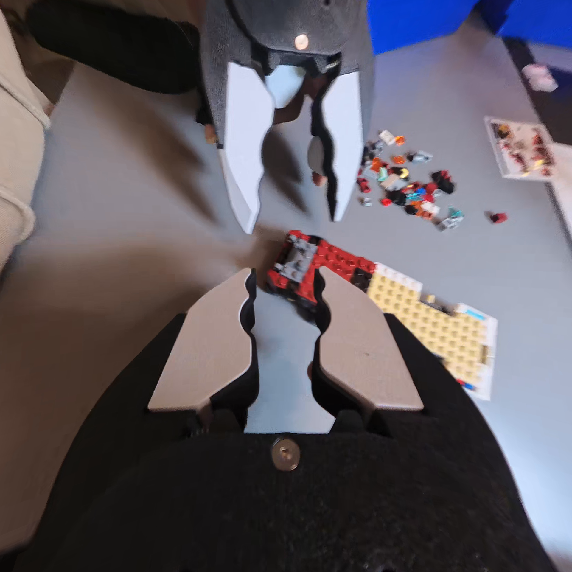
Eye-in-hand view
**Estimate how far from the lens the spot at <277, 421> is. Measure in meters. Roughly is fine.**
Approx. 0.16m.

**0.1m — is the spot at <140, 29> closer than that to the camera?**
No.

